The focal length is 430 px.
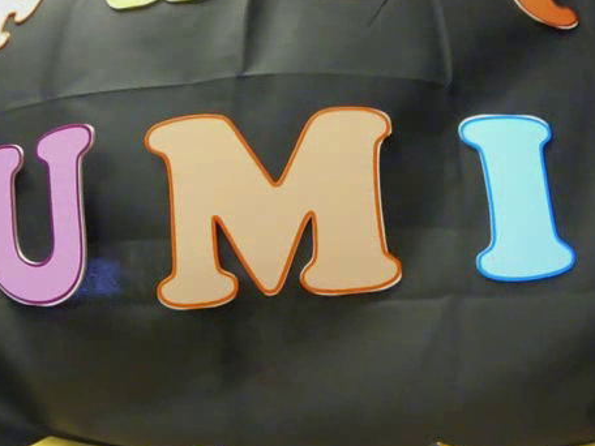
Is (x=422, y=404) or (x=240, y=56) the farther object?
(x=240, y=56)

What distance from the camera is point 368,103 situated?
649 mm

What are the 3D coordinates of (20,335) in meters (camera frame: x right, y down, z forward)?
(-0.492, 0.203, 0.594)

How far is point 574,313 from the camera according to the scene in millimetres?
544

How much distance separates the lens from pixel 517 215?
1.967ft

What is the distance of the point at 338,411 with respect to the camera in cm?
56.7

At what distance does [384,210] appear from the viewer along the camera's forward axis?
0.619 meters

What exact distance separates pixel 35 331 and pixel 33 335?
0.011 metres

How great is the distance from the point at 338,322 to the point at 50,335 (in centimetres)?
48.6

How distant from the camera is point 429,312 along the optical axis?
0.579 m

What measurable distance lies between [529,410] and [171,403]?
582 mm

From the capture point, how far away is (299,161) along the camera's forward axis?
2.077 feet

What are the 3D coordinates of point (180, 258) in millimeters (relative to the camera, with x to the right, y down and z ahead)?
(-175, 58, 610)

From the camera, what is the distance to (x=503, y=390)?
535 mm

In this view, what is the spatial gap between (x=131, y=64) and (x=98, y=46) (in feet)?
0.308

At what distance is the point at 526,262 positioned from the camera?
1.903 ft

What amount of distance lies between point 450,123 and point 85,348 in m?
0.733

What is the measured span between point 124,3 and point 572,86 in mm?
877

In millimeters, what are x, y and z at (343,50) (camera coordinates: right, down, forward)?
(75, -342, 667)
